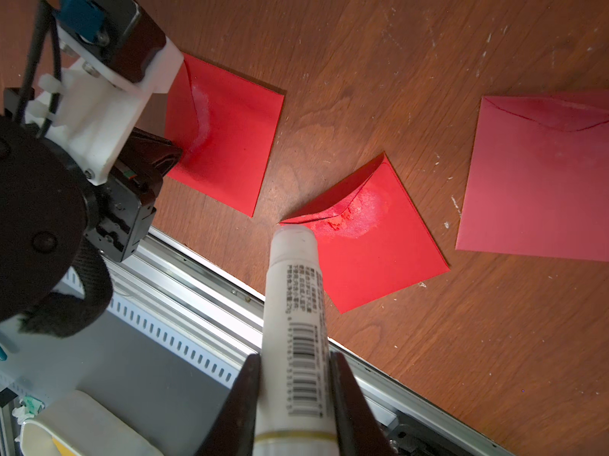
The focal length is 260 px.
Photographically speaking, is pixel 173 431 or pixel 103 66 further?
pixel 173 431

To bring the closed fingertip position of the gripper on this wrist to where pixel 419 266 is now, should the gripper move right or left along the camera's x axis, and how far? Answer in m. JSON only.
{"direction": "right", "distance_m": 0.101}

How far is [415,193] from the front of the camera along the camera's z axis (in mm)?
206

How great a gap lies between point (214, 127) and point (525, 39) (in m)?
0.23

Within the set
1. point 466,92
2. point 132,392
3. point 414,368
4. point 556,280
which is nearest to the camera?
point 466,92

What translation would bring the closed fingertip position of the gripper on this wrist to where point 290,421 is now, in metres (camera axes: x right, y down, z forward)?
(-0.003, 0.000, -0.025)

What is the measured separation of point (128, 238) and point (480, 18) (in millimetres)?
278

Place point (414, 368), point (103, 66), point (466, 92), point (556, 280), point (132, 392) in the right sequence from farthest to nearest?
point (132, 392)
point (414, 368)
point (556, 280)
point (466, 92)
point (103, 66)

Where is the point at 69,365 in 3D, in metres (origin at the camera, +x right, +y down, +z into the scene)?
(-0.395, 0.216, 0.424)

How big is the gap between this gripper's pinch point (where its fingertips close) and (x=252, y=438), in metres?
0.04

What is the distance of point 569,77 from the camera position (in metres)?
0.16

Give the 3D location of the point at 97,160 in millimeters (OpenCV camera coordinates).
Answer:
(-127, -39, 155)

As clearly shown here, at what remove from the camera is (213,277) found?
296 mm

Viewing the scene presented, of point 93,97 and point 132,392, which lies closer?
point 93,97

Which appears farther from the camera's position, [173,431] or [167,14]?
[173,431]

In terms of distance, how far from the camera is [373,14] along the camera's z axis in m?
0.18

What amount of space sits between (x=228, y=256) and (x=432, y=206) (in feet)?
0.66

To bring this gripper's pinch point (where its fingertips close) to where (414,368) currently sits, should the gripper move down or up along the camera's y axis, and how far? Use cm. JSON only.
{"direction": "down", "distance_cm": 8.2}

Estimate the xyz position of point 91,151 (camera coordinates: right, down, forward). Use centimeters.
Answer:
(-12.9, -4.3, 15.2)

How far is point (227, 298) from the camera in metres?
0.29

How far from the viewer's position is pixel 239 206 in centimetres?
25.1

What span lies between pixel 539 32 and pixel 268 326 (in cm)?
22.5

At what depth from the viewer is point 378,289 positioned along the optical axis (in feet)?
0.79

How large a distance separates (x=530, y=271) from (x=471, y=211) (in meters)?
0.07

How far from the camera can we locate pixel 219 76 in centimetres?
21.5

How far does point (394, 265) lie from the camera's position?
230 mm
